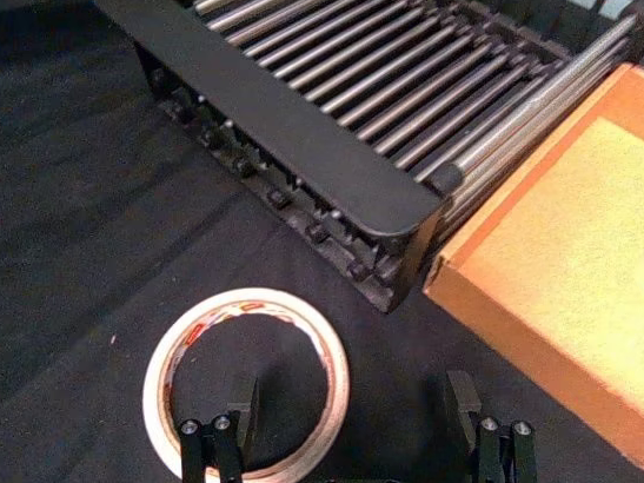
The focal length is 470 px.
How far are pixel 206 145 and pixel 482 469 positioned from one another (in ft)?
0.777

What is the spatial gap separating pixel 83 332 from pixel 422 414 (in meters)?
0.173

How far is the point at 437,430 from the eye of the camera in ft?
0.685

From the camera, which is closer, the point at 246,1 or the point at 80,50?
the point at 246,1

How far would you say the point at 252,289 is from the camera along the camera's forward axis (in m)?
0.237

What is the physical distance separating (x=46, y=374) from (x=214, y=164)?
149 millimetres

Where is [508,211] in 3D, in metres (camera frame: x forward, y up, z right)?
(0.268, 0.018, 0.109)

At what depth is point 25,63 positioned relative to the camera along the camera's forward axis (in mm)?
354

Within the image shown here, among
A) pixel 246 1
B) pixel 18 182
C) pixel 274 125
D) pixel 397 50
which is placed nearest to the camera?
pixel 274 125

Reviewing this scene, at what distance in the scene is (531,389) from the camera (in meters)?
0.218

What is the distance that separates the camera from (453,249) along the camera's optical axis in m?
0.214

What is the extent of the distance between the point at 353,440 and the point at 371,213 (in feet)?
0.355

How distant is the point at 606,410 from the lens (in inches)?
7.53

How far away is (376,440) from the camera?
0.680 ft

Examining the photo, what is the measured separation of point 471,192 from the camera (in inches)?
8.39

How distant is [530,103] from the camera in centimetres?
21.1

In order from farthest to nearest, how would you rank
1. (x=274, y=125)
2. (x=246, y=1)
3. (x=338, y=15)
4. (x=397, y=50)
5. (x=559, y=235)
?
(x=338, y=15) > (x=397, y=50) > (x=246, y=1) > (x=559, y=235) > (x=274, y=125)

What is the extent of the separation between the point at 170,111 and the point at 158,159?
40mm

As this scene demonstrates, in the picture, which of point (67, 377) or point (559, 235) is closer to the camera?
point (67, 377)

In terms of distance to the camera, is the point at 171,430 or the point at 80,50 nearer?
the point at 171,430

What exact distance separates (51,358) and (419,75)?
28.3 cm

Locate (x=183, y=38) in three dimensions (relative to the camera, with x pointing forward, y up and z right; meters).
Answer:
(0.224, 0.098, -0.067)

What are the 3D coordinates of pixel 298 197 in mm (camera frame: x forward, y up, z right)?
(255, 24, -13)
